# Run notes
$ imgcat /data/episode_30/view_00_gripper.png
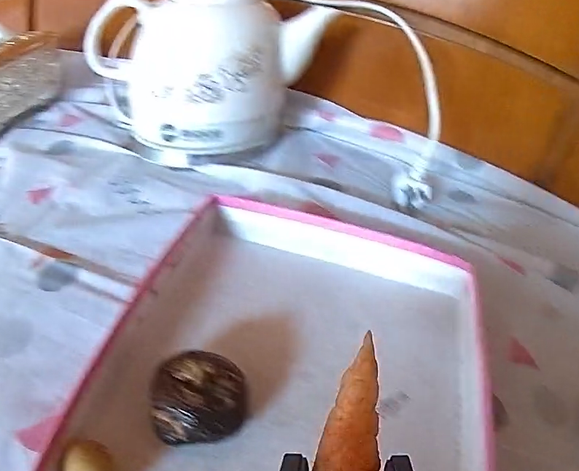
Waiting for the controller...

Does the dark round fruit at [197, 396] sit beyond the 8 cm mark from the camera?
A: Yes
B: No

A

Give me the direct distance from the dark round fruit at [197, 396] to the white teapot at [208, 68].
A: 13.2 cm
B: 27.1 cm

B

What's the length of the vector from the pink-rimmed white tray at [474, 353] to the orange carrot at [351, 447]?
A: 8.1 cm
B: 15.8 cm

B

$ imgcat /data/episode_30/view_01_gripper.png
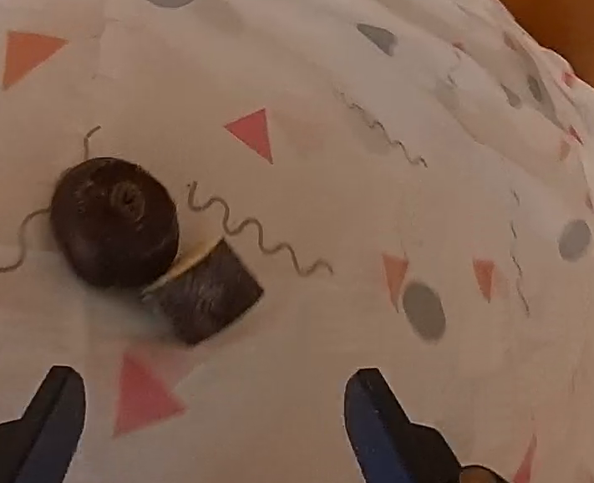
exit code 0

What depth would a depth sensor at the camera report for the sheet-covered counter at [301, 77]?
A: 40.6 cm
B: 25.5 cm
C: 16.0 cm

B

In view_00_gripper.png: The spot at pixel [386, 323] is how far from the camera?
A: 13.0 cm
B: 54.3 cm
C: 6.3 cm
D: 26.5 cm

D

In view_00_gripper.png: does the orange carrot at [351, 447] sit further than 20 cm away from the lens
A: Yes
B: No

B

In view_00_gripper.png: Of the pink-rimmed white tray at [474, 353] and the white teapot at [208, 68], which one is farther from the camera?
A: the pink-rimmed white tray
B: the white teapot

B

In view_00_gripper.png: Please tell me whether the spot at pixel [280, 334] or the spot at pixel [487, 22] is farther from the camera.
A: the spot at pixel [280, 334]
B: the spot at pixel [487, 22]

B

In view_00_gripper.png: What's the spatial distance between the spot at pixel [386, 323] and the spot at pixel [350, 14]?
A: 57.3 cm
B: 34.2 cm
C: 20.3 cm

B

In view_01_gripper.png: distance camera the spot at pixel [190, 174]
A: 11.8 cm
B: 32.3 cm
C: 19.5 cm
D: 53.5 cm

C

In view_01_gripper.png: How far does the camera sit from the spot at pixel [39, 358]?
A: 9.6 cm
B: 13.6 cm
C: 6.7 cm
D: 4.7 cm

B

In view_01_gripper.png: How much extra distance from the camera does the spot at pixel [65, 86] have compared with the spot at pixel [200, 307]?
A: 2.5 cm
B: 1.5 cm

A

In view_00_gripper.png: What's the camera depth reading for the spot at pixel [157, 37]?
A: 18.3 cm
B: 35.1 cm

B

